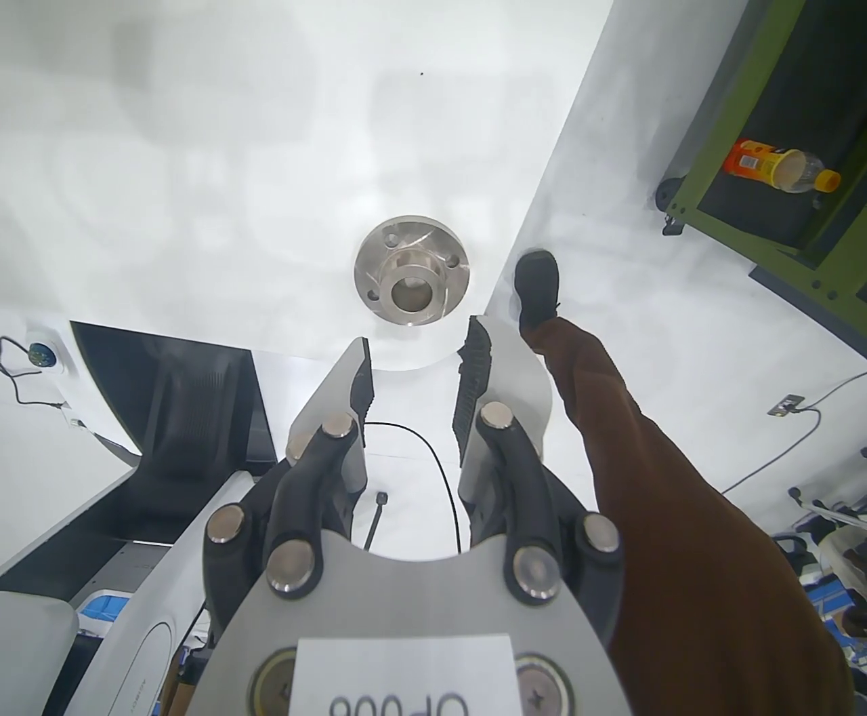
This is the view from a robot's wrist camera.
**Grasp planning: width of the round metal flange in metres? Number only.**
0.06

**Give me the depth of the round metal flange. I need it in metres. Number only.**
0.14

